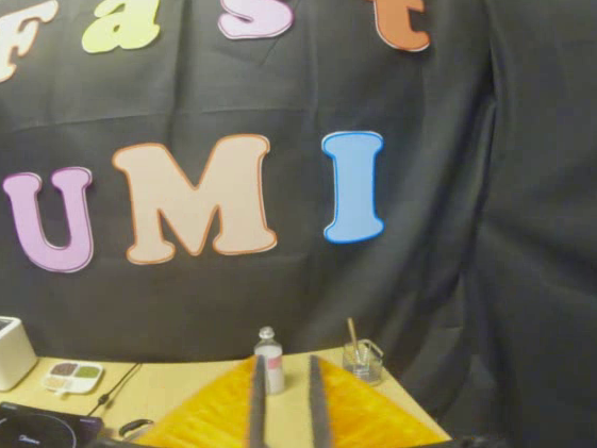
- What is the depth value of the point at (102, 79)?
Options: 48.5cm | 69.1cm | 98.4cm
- 69.1cm
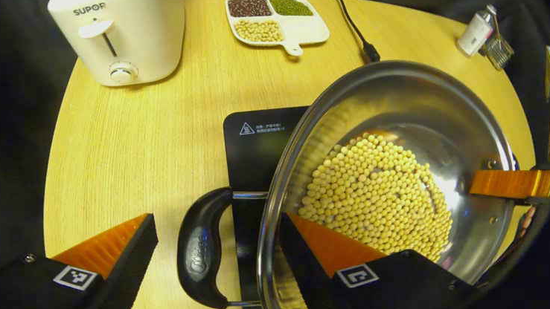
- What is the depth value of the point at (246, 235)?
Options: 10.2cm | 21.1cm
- 21.1cm
